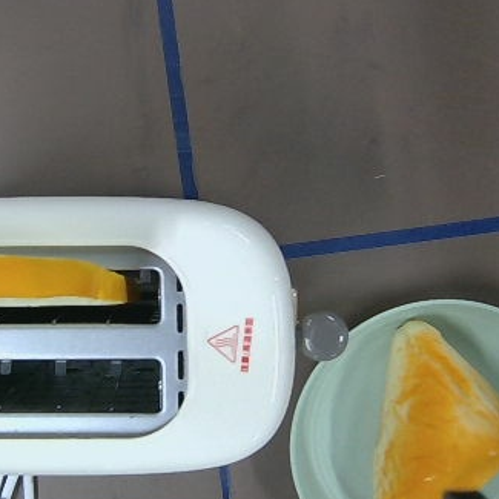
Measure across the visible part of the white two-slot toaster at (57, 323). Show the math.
Actual size ≈ 12.7 cm
Endpoints: (57, 198), (57, 473)
Size in the image = 473 - 198 = 275 px
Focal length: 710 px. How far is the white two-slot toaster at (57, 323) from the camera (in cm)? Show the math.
Depth = focal length * actual size / size in the image = 710 * 12.7 / 275 = 32.8 cm
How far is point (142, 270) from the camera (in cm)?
33.4
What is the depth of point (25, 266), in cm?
24.7
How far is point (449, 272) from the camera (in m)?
0.480
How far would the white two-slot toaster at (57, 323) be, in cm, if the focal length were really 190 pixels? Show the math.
Depth = focal length * actual size / size in the image = 190 * 12.7 / 275 = 8.8 cm
